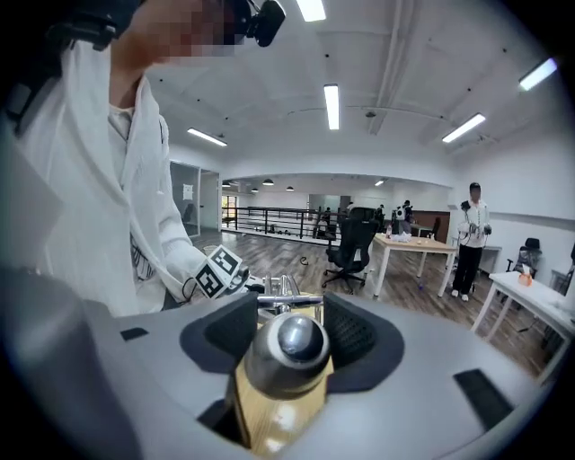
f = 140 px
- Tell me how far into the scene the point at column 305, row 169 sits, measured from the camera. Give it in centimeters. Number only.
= 402.1
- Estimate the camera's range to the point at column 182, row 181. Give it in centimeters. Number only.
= 362.6
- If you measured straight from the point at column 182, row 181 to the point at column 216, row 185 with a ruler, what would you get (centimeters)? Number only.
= 149.3
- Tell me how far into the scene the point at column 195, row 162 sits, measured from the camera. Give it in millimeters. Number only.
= 3932
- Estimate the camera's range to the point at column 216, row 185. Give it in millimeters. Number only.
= 5008
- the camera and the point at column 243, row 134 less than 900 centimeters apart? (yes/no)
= Yes.
